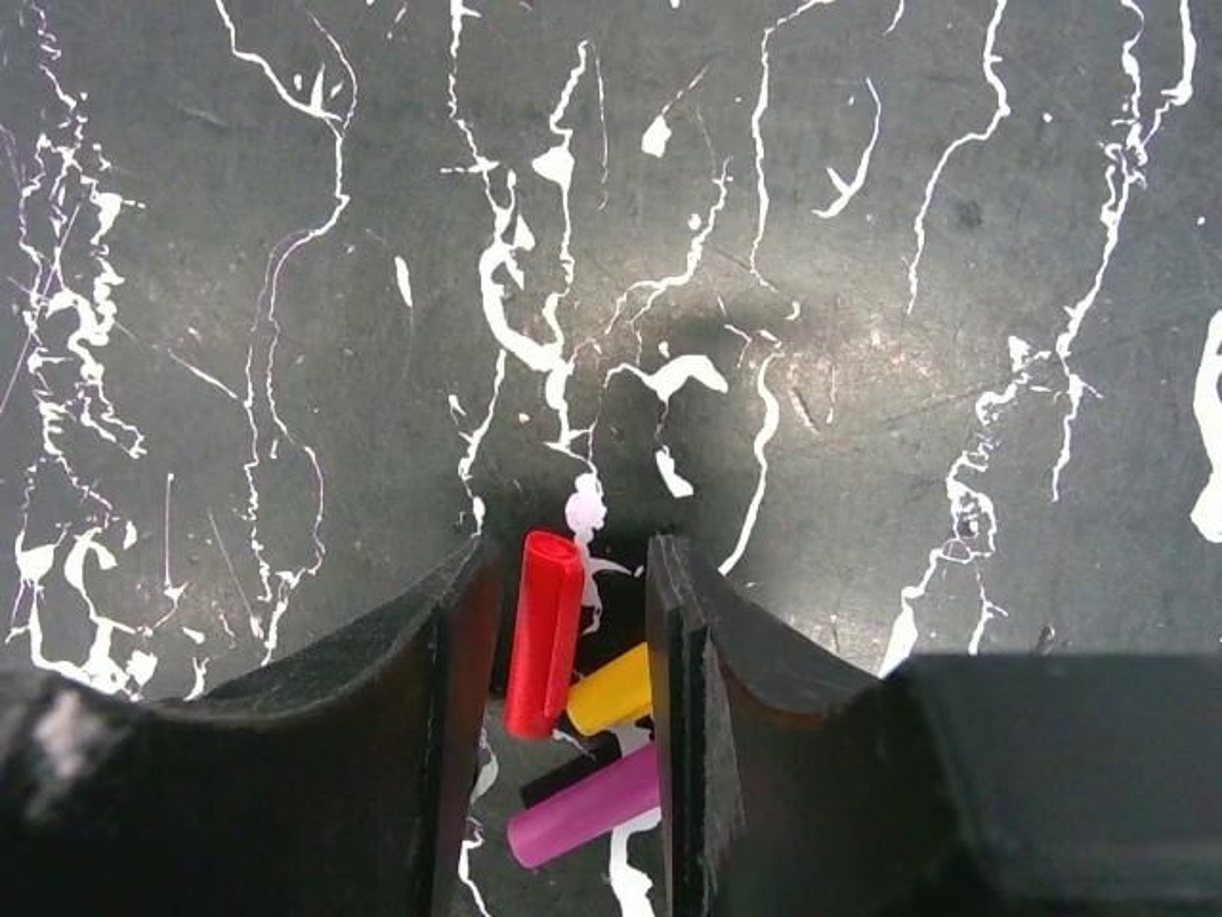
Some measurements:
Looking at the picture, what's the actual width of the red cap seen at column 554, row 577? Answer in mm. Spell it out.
Thirteen millimetres
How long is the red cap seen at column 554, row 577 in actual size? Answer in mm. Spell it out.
Forty-two millimetres
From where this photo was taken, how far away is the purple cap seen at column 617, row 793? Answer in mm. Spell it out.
One hundred fifty-three millimetres
